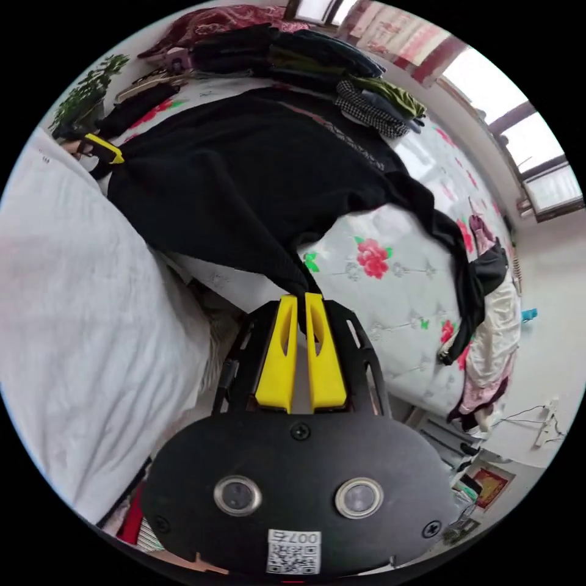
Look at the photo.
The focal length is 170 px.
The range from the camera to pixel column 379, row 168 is 28.5 cm.
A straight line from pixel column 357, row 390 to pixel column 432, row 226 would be 42.0 cm long.
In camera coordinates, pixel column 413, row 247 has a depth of 29.5 cm.
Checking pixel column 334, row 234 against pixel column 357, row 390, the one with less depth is pixel column 357, row 390.
